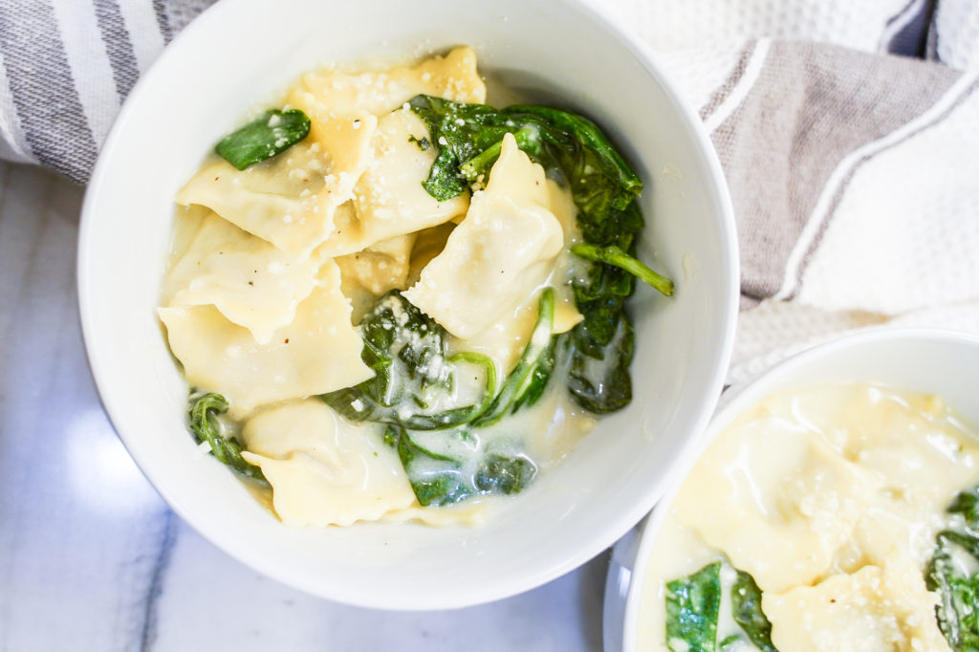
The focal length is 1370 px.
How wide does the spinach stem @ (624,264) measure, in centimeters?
0.4
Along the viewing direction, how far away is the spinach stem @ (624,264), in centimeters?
33.0
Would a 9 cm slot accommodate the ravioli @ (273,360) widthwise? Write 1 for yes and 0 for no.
1
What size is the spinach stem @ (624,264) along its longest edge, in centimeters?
2.6
